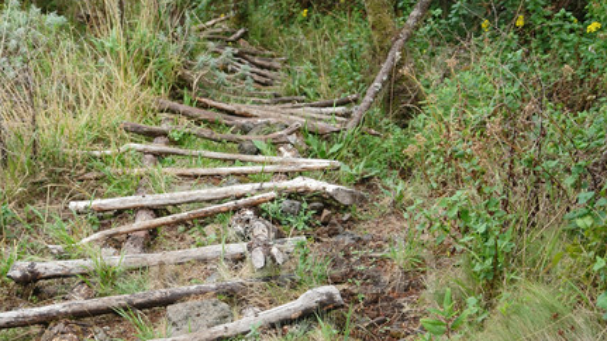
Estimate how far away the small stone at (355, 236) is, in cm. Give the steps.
Endpoints: (333, 237), (372, 238)
Actual size ≈ 31.3 cm
Size in pixels = √((372 - 333)² + (238 - 237)²) = 39 px
Focal length ≈ 680 px
Depth = focal length · actual size / size in pixels = 680 · 31.3 / 39 = 545.7 cm
